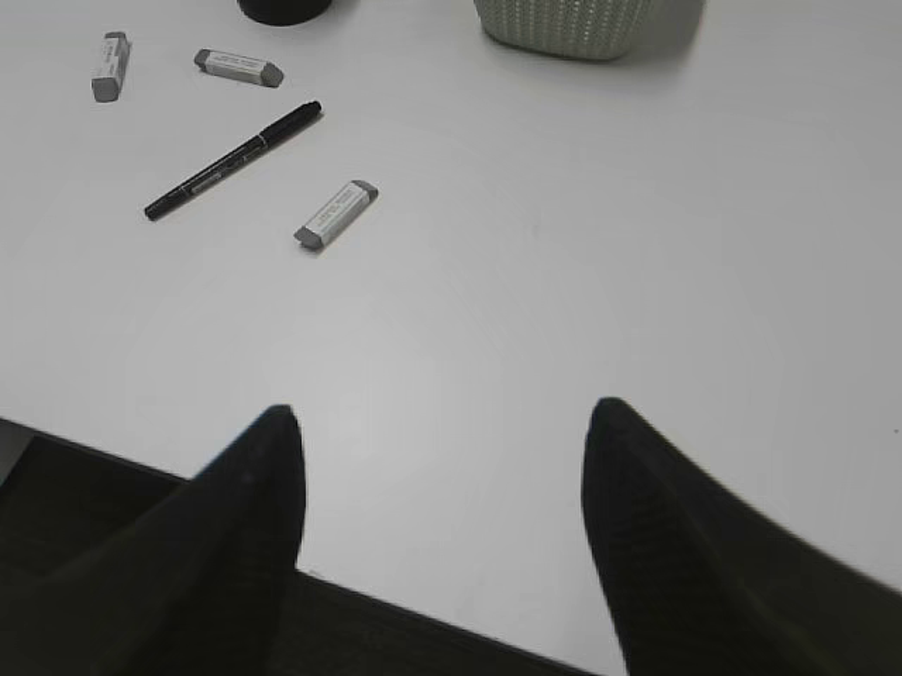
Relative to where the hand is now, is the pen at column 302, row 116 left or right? left
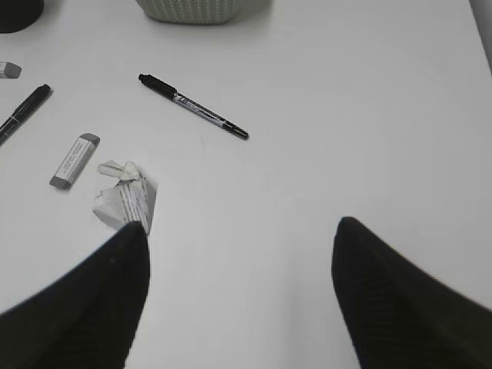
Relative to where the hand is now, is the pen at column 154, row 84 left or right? left
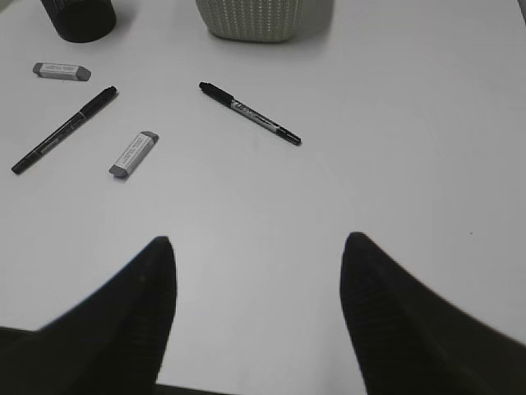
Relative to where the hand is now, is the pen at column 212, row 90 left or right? left
